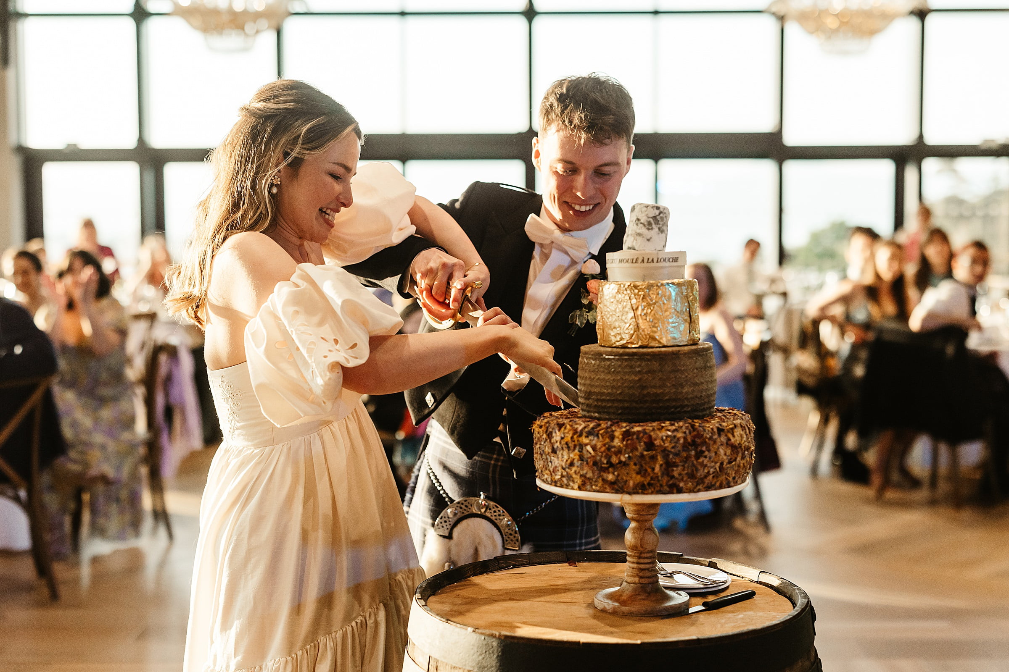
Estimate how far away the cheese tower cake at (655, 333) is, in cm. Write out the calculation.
Opposite edges: (644, 205), (644, 501)
Actual size ≈ 39.1 cm
Apparent size = 501 − 205 = 296 px
Focal length ≈ 960 px
Depth = focal length × actual size ÷ apparent size = 960 × 39.1 ÷ 296 = 126.8 cm
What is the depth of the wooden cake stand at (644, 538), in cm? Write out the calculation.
Opposite edges: (536, 480), (748, 484)
Actual size ≈ 29.6 cm
Apparent size = √((748 − 536)² + (484 − 480)²) = 212 px
Depth = focal length × actual size ÷ apparent size = 960 × 29.6 ÷ 212 = 134.0 cm
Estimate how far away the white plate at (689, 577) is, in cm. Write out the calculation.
Opposite edges: (658, 573), (731, 581)
Actual size ≈ 11.2 cm
Apparent size = √((731 − 658)² + (581 − 573)²) = 73 px
Depth = focal length × actual size ÷ apparent size = 960 × 11.2 ÷ 73 = 147.3 cm
